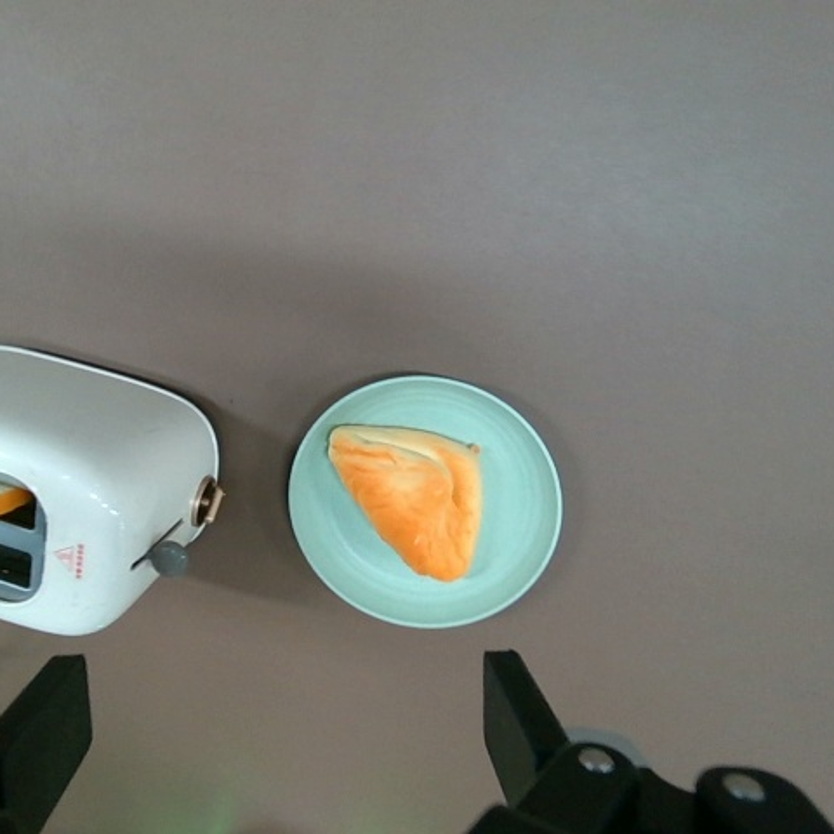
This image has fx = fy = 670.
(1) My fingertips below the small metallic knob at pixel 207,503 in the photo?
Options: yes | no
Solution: yes
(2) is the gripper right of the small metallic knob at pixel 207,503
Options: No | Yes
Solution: Yes
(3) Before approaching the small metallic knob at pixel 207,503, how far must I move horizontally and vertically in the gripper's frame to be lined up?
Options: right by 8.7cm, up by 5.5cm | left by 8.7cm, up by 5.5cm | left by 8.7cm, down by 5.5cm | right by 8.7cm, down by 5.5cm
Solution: left by 8.7cm, down by 5.5cm
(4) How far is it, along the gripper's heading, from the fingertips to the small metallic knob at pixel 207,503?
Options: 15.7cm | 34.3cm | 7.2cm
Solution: 34.3cm
